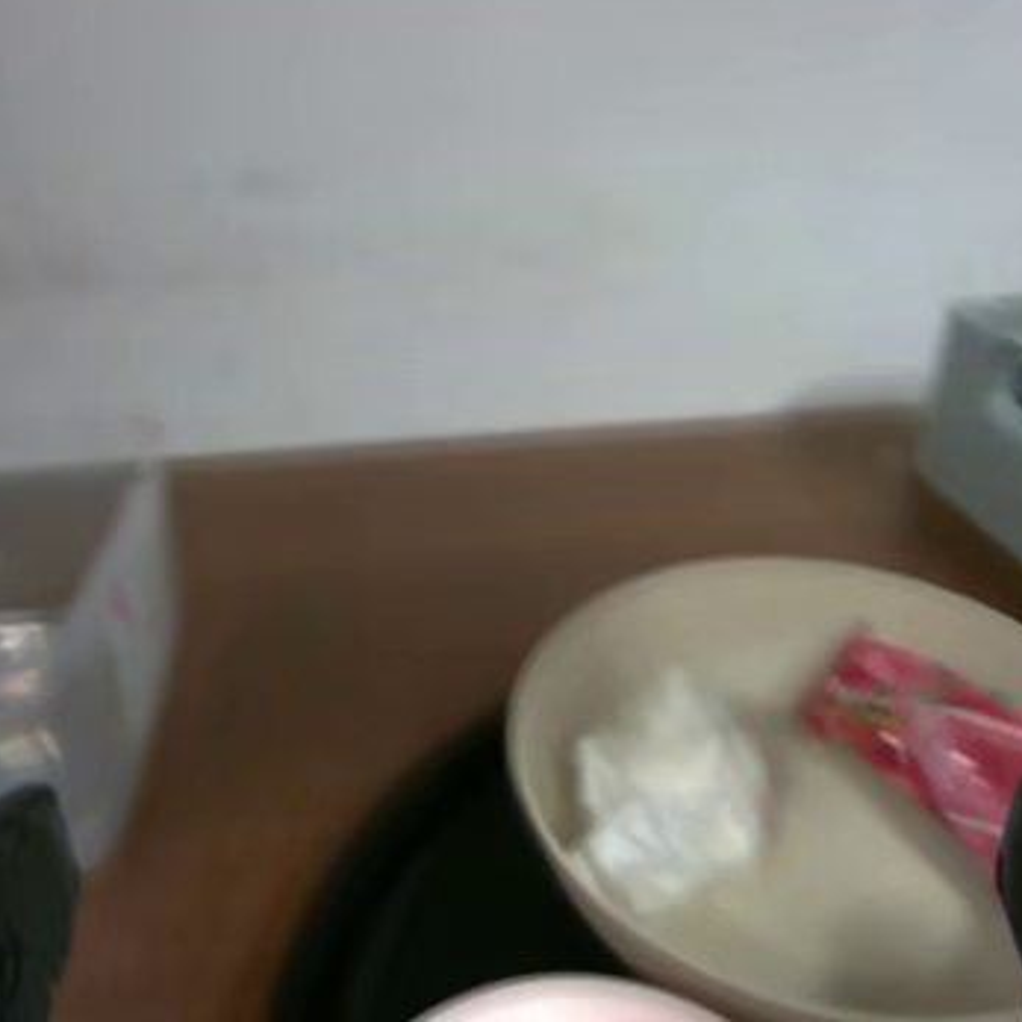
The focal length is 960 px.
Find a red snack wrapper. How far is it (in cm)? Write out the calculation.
Pixel: (890, 708)
Edges: (898, 785), (978, 687)
Span in pixels = √((978 − 898)² + (785 − 687)²) = 127 px
Physical span ≈ 4.5 cm
Depth = focal length × physical span ÷ span in pixels = 960 × 4.5 ÷ 127 = 34.0 cm
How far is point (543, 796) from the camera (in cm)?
29.3
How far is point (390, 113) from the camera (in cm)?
54.2
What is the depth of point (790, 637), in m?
0.395
